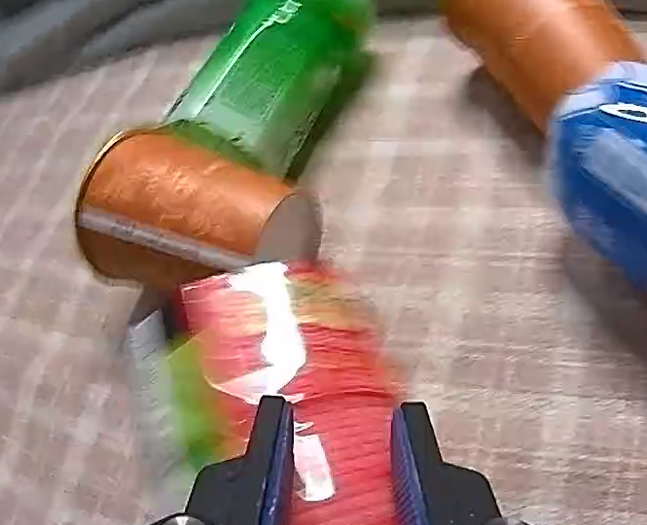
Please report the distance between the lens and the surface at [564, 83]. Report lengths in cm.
19.6

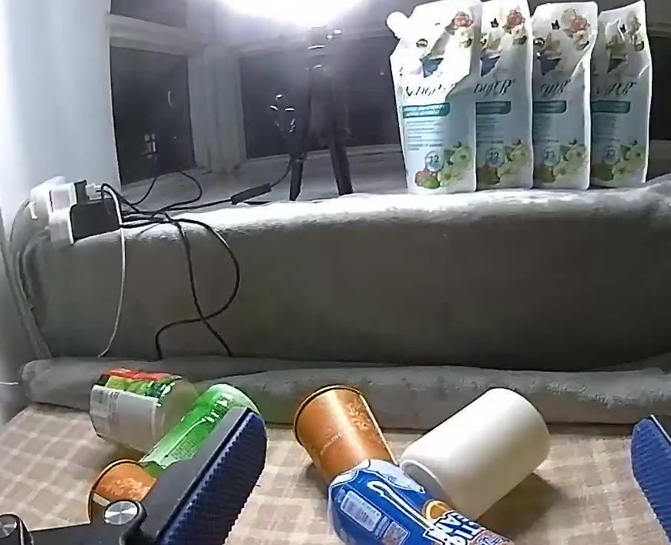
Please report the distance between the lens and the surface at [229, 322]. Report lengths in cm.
48.7

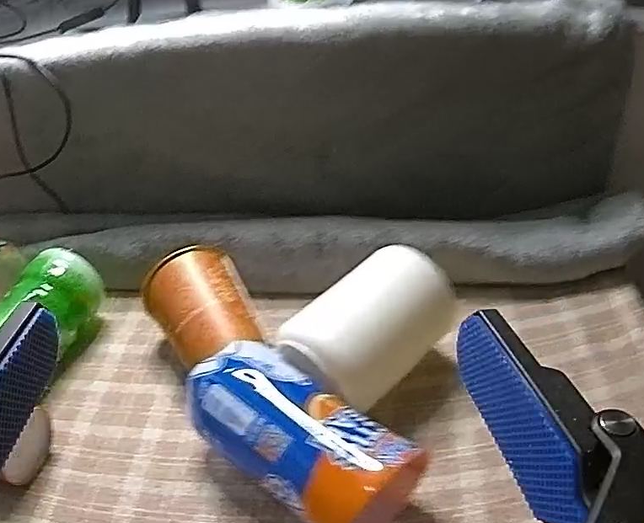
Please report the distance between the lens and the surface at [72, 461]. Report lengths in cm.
27.6

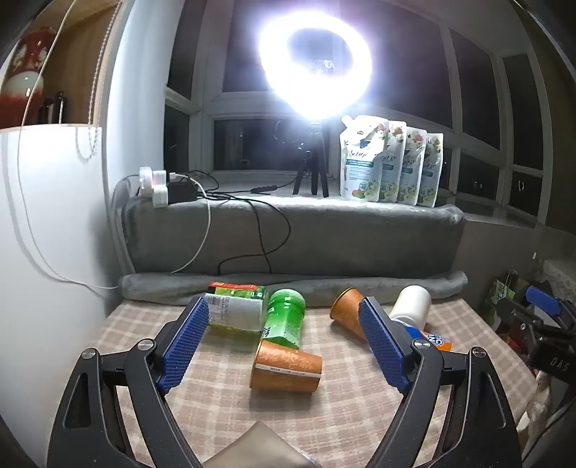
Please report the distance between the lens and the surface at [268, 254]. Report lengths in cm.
42.7

